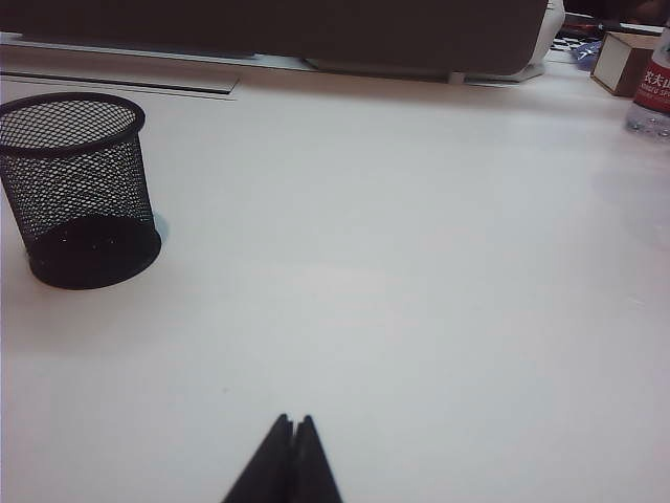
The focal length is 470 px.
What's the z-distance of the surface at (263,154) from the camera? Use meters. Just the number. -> 0.485
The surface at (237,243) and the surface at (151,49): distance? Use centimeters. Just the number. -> 53.5
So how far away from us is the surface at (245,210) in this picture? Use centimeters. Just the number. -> 39.7
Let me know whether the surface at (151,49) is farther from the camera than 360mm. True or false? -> True.
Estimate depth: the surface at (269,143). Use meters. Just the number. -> 0.510
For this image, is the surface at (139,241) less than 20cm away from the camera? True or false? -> False.
